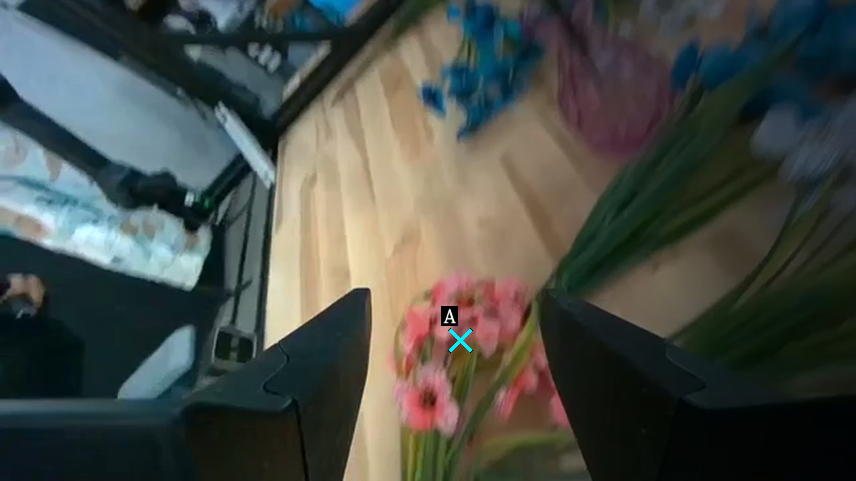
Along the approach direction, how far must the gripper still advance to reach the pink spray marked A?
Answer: Close to 111 mm.
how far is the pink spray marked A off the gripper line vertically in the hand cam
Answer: Looks like 84 mm down.
